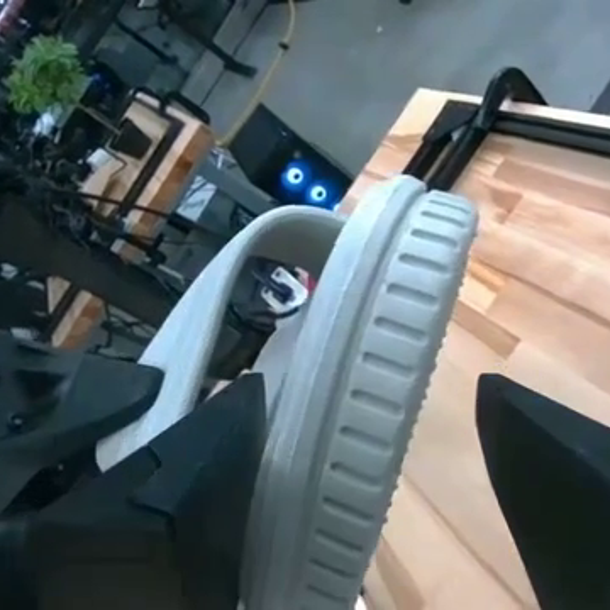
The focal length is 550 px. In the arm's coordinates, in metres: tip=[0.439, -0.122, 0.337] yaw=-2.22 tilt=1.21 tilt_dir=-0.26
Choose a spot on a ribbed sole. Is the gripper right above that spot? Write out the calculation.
Ribbed sole: at (370, 407)
Where the gripper would land: (386, 395)
Error right in the image: about 0.004 m
Error up in the image: about -0.007 m
Image right, in the arm's axes = (cos(yaw), sin(yaw)) = (cos(-2.22), sin(-2.22)) = (-0.605, -0.797)
Image up, in the arm's axes = (-sin(yaw), cos(yaw)) = (0.797, -0.605)
Move = error right * image right + error up * image up = 0.004 * (-0.605, -0.797) + (-0.007) * (0.797, -0.605) = (-0.008, 0.001) m
New position = tip + move = (0.439, -0.122) + (-0.008, 0.001) = (0.431, -0.121) m
Distance to move = sqrt((-0.008)^2 + 0.001^2) = 0.008 m
Lined up (within 0.02 m)? 0.008 < 0.02, so yes
